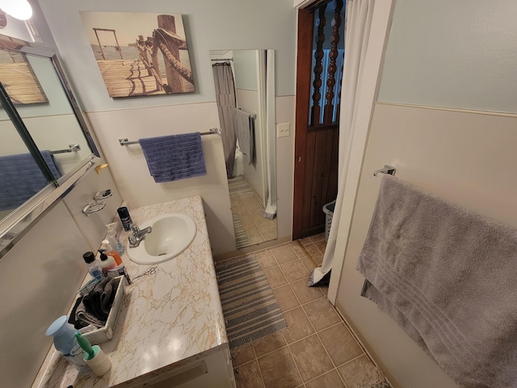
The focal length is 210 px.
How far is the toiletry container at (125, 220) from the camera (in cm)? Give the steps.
Opposite edges: (120, 206), (130, 230)
Physical size parallel to the image plane: about 15.0 cm
Size in pixels = sqrt((130 - 120)^2 + (230 - 206)^2) = 26 px
Distance from the camera = focal length * physical size / size in pixels = 210 * 15.0 / 26 = 121.2 cm
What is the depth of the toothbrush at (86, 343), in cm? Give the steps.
Opposite edges: (76, 331), (93, 358)
Physical size parallel to the image plane: about 8.9 cm
Size in pixels = sqrt((93 - 76)^2 + (358 - 331)^2) = 32 px
Distance from the camera = focal length * physical size / size in pixels = 210 * 8.9 / 32 = 58.4 cm
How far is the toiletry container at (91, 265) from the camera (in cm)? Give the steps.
Opposite edges: (88, 251), (98, 279)
Physical size parallel to the image plane: about 12.5 cm
Size in pixels = sqrt((98 - 88)^2 + (279 - 251)^2) = 30 px
Distance from the camera = focal length * physical size / size in pixels = 210 * 12.5 / 30 = 87.5 cm
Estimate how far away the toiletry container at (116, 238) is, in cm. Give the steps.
Opposite edges: (112, 222), (120, 255)
Physical size parallel to the image plane: about 17.3 cm
Size in pixels = sqrt((120 - 112)^2 + (255 - 222)^2) = 34 px
Distance from the camera = focal length * physical size / size in pixels = 210 * 17.3 / 34 = 106.9 cm
